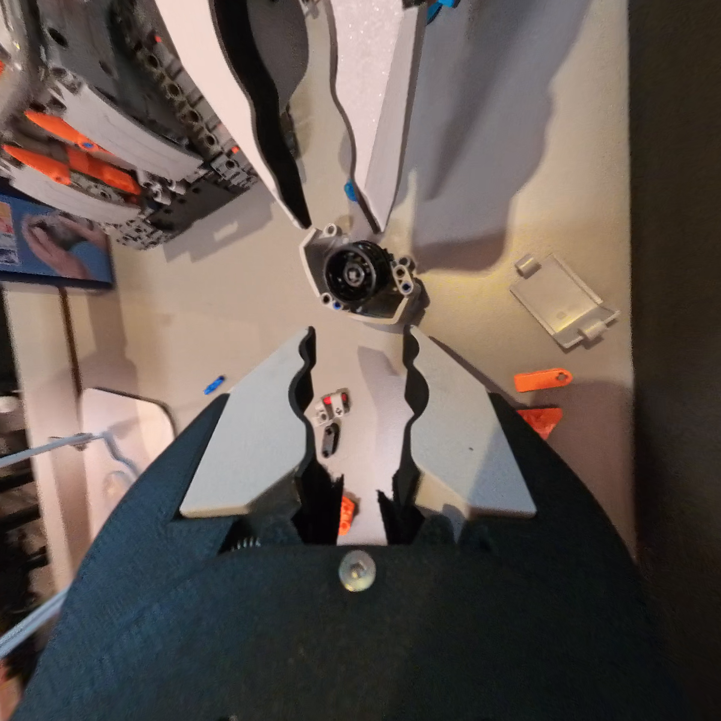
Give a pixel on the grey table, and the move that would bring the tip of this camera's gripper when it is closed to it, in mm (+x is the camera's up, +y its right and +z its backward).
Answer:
(195, 312), offset (25, -140, -104)

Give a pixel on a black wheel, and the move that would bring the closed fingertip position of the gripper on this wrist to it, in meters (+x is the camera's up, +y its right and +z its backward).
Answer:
[353, 275], offset (0.027, -0.004, 0.001)

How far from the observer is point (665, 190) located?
0.114 meters

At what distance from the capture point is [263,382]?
0.317 ft

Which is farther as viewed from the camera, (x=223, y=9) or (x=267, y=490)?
(x=223, y=9)

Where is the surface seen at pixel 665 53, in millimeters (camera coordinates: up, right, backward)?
(112, 111, -110)

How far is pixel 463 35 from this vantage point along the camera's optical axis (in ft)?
0.485

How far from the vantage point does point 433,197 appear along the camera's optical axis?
0.535 feet

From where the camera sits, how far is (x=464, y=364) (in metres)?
0.166

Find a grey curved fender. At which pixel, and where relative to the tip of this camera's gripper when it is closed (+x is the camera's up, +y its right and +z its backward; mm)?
(312, 269), offset (34, -26, -13)

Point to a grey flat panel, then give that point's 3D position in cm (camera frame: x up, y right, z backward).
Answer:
[561,300], at (2.8, 9.4, -14.1)

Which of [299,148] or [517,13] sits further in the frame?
[299,148]

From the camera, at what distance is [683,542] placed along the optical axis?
0.400 ft

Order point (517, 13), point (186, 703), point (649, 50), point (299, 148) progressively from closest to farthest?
point (186, 703) < point (649, 50) < point (517, 13) < point (299, 148)

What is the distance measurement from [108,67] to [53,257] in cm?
20.3

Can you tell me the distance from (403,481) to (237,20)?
0.468 ft

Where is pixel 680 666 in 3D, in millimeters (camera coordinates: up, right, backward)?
(-128, 134, -127)

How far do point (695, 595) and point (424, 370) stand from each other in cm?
14.5

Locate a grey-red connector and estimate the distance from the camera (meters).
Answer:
(333, 406), 0.197 meters

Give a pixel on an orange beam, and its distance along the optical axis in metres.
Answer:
[542, 380], 0.144 metres

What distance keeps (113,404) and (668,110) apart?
0.454 metres

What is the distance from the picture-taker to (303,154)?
195 millimetres

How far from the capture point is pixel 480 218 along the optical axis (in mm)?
154
